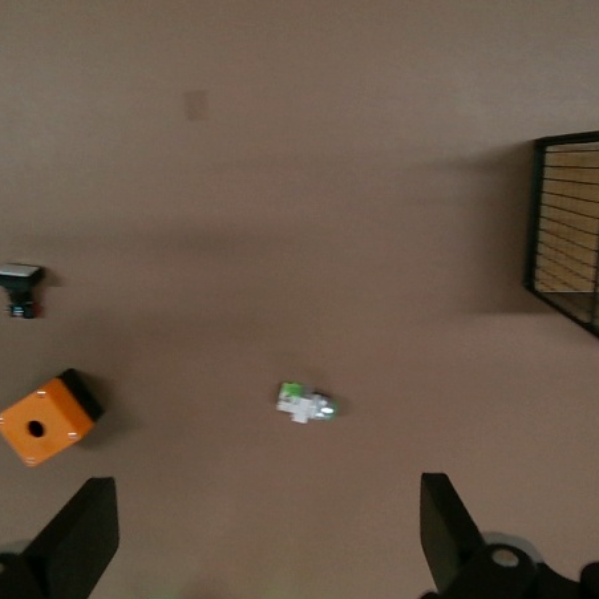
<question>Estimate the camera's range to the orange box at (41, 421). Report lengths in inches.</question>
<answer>22.6</answer>
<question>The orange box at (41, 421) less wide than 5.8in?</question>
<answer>yes</answer>
